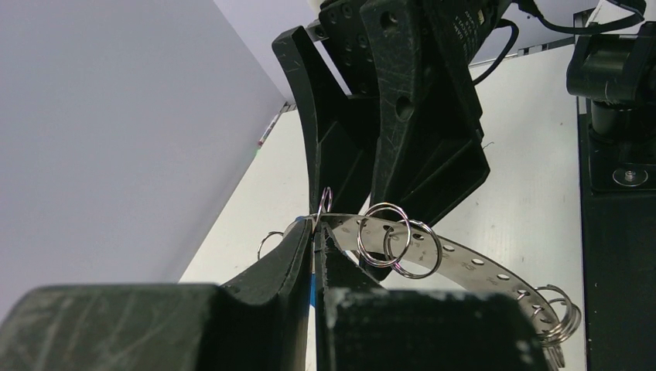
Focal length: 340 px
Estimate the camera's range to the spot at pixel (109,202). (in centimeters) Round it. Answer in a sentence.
The distance between the lens and the spot at pixel (109,202) is 66 centimetres.

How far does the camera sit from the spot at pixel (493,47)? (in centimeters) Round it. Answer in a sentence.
The range from the camera to the spot at pixel (493,47) is 68 centimetres.

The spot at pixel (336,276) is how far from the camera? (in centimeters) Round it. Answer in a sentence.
The range from the camera to the spot at pixel (336,276) is 8 centimetres.

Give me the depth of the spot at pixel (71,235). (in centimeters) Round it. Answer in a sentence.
The image puts the spot at pixel (71,235) at a depth of 61 centimetres.

